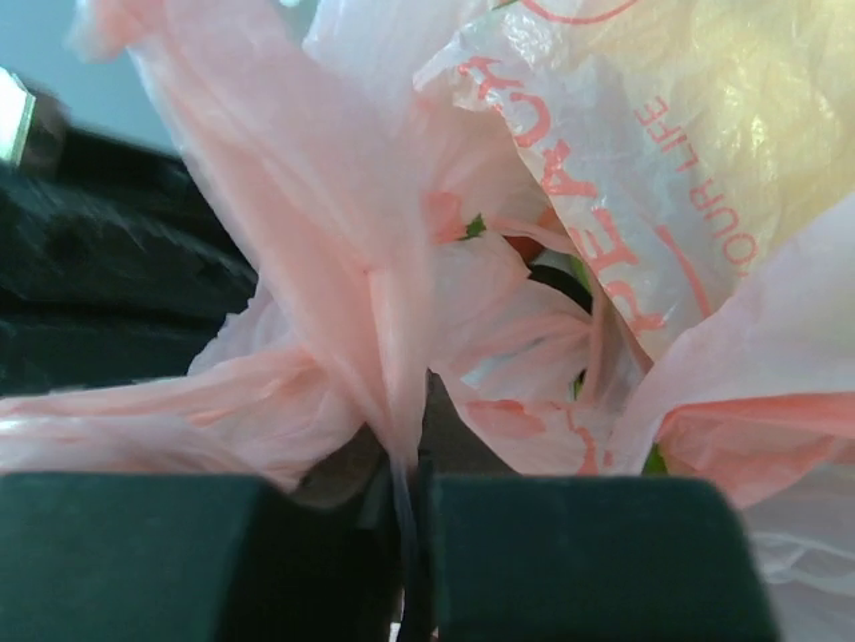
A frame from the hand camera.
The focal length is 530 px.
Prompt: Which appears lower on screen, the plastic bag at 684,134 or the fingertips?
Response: The fingertips

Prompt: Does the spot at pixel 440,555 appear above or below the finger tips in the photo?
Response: Below

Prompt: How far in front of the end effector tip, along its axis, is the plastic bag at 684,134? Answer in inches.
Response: About 1.3in

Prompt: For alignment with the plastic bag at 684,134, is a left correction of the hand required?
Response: No

